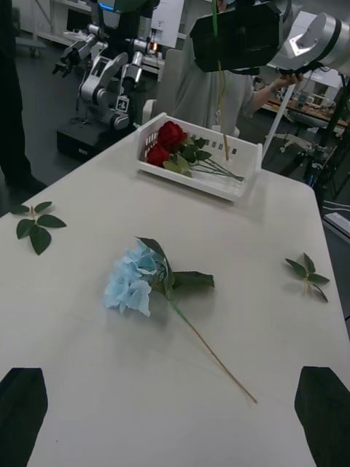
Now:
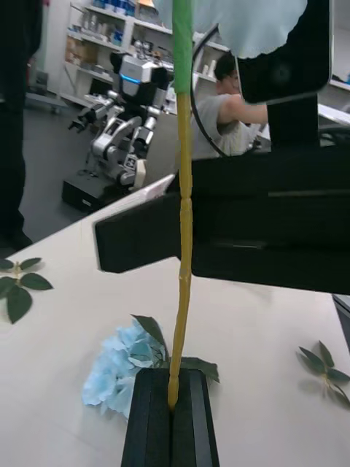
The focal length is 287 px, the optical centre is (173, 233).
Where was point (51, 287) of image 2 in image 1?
[64, 224]
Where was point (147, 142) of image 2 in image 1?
[137, 81]
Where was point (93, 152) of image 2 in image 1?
[82, 97]
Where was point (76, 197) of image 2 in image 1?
[71, 147]
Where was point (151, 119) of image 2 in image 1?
[138, 54]
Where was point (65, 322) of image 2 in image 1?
[81, 251]
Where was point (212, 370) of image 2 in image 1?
[209, 279]
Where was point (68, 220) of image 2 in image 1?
[68, 169]
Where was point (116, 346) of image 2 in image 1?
[126, 261]
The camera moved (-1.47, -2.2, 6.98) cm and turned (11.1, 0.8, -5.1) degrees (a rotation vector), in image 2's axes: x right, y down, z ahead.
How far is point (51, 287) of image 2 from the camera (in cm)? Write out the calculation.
Match in image 1: (64, 224)
Lens distortion: small
Without the rotation = (64, 224) rotated by (-11.1, -0.8, 5.1) degrees = (57, 270)
Shift in y = 270 − 287 = -17 px
Pixels from centre = 270 − 233 = 37 px
Depth = (focal length × move down − pixels from centre × move ahead) / shift = (287 × (-2.2) − 37 × 6.98) / (-17) = (-631.4 − 258.26) / (-17) = -889.66 / (-17) = 52.3 cm
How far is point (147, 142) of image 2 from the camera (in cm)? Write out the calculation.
Match in image 1: (137, 81)
Lens distortion: small
Without the rotation = (137, 81) rotated by (-11.1, -0.8, 5.1) degrees = (146, 144)
Shift in y = 144 − 142 = 2 px, too small to triangulate
Estimated depth ≈ 215.3 cm
